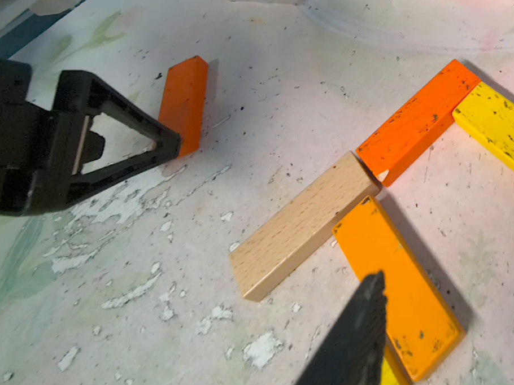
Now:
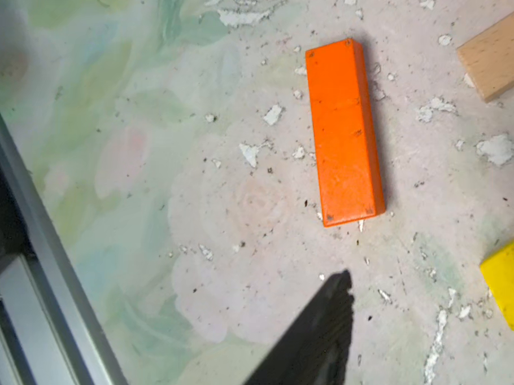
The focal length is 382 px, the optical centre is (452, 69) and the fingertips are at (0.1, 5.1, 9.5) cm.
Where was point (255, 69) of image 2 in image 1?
[66, 312]
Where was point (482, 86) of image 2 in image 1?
[242, 286]
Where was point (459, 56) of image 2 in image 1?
[231, 260]
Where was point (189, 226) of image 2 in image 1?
out of view
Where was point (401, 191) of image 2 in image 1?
out of view
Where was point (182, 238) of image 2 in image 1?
out of view
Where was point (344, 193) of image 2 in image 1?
out of view
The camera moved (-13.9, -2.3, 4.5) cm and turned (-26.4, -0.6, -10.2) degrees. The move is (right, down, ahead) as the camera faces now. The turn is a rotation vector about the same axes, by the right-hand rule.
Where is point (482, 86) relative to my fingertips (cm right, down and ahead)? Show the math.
In image 1: (242, 286)
Lens distortion: small
Without the rotation = (242, 286) rotated by (26.4, 0.6, 10.2) degrees = (254, 57)
Parallax in x = 254 − 482 = -228 px
Pixels from centre = 254 − 452 = -198 px
Depth = (focal length × move right − pixels from centre × move ahead) ÷ parallax = (382 × (-13.9) − (-198) × 4.5) ÷ (-228) = (-5309.8 − (-891)) ÷ (-228) = -4418.8 ÷ (-228) = 19.4 cm
Right of the camera = (x − centre x) × depth ÷ focal length = (482 − 452) × 19.4 ÷ 382 = 1.5 cm
Down from the camera = (y − centre y) × depth ÷ focal length = (86 − 69) × 19.4 ÷ 382 = 0.9 cm
Offset = (right, down, depth) − fingertips = (1.5, 0.9, 19.4) − (0.1, 5.1, 9.5) = (1.4, -4.2, 9.9) cm
Between the fingers? no
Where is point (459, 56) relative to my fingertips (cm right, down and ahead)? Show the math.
In image 1: (231, 260)
Lens distortion: small
Without the rotation = (231, 260) rotated by (26.4, 0.6, 10.2) degrees = (242, 34)
Parallax in x = 242 − 459 = -217 px
Pixels from centre = 242 − 452 = -210 px
Depth = (focal length × move right − pixels from centre × move ahead) ÷ parallax = (382 × (-13.9) − (-210) × 4.5) ÷ (-217) = (-5309.8 − (-945)) ÷ (-217) = -4364.8 ÷ (-217) = 20.1 cm
Right of the camera = (x − centre x) × depth ÷ focal length = (459 − 452) × 20.1 ÷ 382 = 0.4 cm
Down from the camera = (y − centre y) × depth ÷ focal length = (56 − 69) × 20.1 ÷ 382 = -0.7 cm
Offset = (right, down, depth) − fingertips = (0.4, -0.7, 20.1) − (0.1, 5.1, 9.5) = (0.3, -5.8, 10.6) cm
Between the fingers? no
